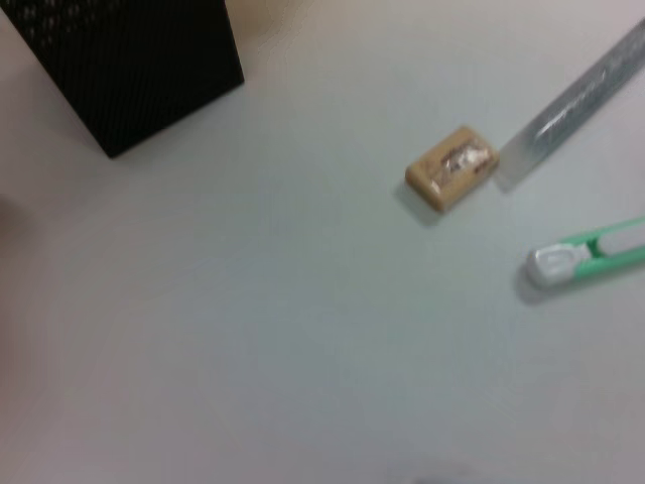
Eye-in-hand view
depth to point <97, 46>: 22 centimeters.
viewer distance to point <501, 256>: 24 centimeters.
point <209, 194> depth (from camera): 26 centimeters.
